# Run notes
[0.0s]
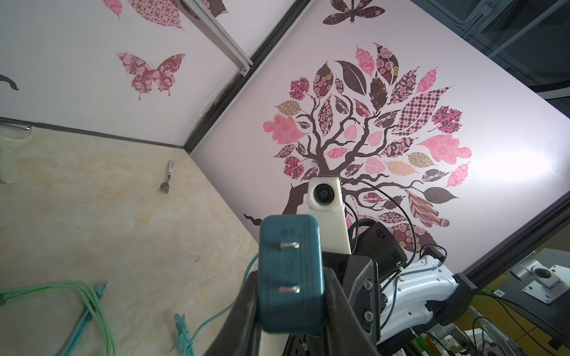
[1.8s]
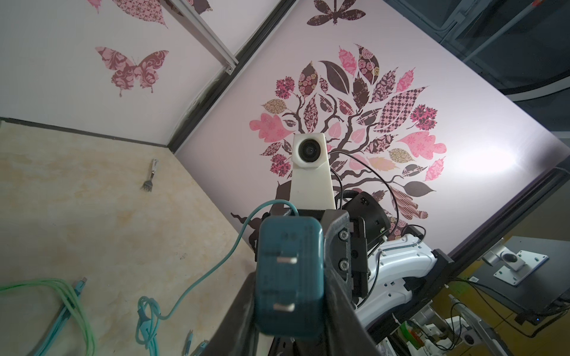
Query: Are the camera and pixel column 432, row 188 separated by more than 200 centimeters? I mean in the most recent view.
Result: no
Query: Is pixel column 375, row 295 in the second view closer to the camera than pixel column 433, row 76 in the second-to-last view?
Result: yes
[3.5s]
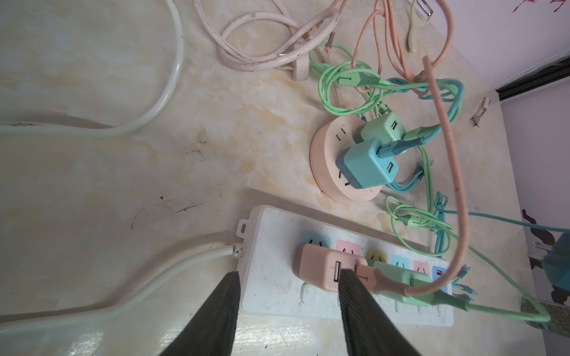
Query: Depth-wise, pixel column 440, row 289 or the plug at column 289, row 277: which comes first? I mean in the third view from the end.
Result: plug at column 289, row 277
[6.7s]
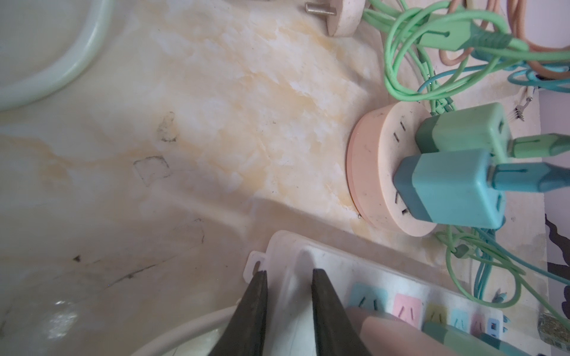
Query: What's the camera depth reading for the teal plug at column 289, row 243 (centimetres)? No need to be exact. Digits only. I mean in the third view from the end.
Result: 8
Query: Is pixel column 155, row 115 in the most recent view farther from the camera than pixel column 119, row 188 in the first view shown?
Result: no
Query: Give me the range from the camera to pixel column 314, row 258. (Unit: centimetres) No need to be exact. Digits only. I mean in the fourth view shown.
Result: 10
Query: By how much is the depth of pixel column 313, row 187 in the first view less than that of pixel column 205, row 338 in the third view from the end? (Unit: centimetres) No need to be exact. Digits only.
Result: 17
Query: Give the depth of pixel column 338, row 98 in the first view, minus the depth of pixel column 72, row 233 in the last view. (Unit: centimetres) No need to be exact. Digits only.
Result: 66
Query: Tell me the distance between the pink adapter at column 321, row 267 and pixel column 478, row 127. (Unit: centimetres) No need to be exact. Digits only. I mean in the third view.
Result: 63
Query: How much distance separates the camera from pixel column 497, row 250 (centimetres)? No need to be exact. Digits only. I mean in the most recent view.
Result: 19
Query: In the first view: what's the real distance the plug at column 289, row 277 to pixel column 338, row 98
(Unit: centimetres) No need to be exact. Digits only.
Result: 74
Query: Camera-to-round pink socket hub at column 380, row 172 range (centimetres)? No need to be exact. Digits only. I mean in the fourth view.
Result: 13
